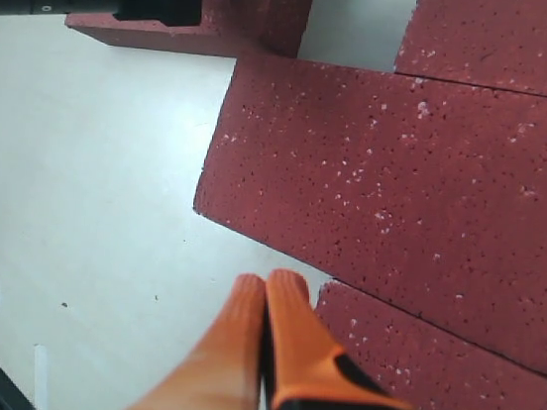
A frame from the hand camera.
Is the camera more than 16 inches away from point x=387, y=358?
no
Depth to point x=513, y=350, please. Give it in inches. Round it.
Point x=513, y=350 lies at roughly 9 inches from the camera.
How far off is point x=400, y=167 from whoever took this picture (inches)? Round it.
The depth of point x=400, y=167 is 10 inches.
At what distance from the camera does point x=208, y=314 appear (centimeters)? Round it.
The distance from the camera to point x=208, y=314 is 38 centimeters.
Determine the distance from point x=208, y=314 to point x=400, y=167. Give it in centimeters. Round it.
Going straight from point x=208, y=314 to point x=400, y=167 covers 20 centimeters.
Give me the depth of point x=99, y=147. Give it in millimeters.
In camera coordinates, point x=99, y=147 has a depth of 482 millimeters.
